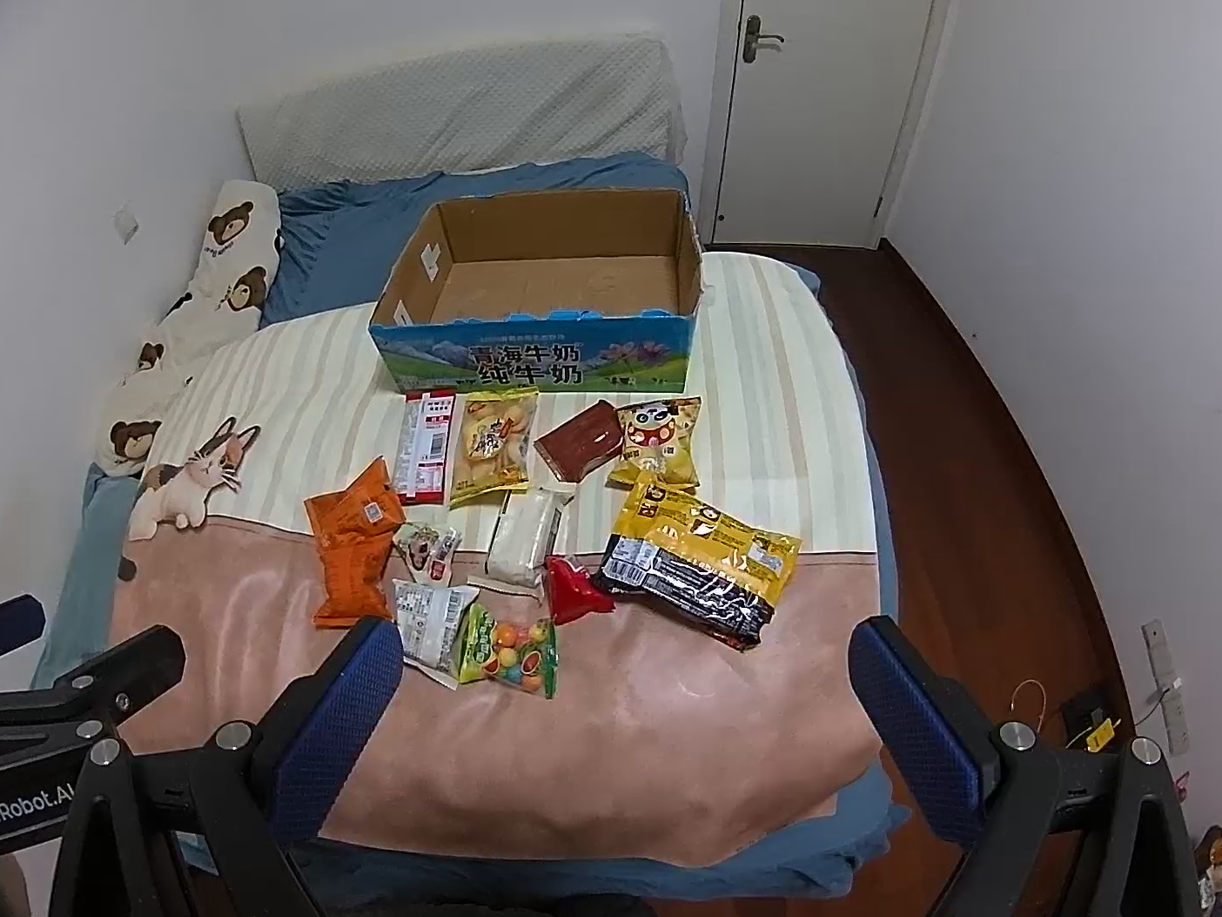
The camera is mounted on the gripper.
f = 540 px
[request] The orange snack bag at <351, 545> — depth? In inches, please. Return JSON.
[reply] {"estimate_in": 18.2}
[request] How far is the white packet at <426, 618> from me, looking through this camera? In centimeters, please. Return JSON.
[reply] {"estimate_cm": 42.9}
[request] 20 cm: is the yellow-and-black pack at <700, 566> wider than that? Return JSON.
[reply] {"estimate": false}
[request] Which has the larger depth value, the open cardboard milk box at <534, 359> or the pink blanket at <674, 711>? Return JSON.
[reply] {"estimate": "open cardboard milk box"}
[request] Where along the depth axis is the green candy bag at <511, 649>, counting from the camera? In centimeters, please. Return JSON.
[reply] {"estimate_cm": 42.6}
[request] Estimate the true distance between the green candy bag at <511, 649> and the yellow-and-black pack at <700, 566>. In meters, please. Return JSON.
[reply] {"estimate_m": 0.173}
